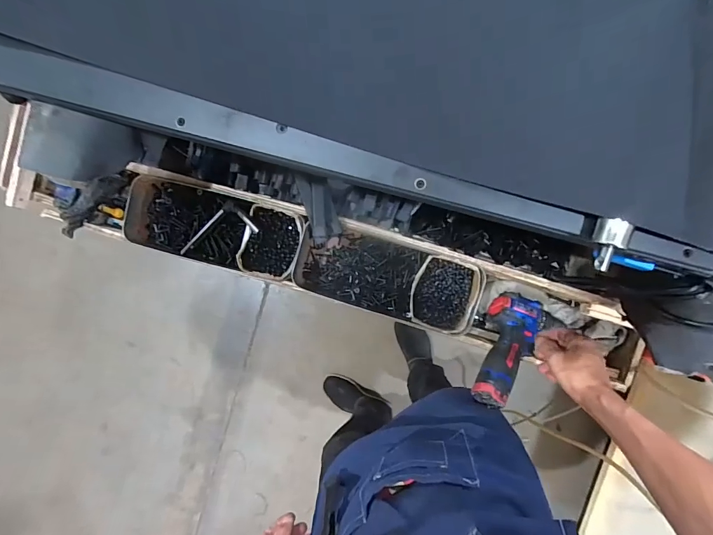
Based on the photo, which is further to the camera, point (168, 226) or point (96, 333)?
point (96, 333)

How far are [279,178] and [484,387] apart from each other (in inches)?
18.94

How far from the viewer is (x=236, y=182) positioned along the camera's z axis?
720mm

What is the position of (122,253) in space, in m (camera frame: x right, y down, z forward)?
(-0.800, -0.049, 1.334)

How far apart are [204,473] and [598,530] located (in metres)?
1.247

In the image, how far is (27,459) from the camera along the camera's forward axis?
1.429 meters

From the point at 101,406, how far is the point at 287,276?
1260 millimetres

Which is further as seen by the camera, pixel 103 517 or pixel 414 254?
pixel 103 517

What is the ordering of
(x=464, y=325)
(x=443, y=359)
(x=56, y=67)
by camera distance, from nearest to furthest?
(x=56, y=67), (x=464, y=325), (x=443, y=359)

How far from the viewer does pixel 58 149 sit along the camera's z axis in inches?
19.22

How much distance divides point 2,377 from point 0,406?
4.74 inches

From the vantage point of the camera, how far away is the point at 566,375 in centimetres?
53.1

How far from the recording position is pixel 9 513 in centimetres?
140.9

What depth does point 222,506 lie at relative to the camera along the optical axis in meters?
1.366

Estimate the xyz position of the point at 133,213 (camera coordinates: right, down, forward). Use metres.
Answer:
(-0.410, -0.098, 0.716)

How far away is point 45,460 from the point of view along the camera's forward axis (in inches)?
56.69

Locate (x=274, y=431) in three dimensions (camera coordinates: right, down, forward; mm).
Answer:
(-275, 554, 1317)

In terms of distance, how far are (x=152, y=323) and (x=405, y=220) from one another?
3.668ft

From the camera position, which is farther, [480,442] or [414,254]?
[414,254]

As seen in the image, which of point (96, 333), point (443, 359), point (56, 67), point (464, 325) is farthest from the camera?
point (96, 333)

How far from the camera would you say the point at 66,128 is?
0.479 meters

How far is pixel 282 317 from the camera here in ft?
4.360

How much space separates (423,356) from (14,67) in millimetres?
1104
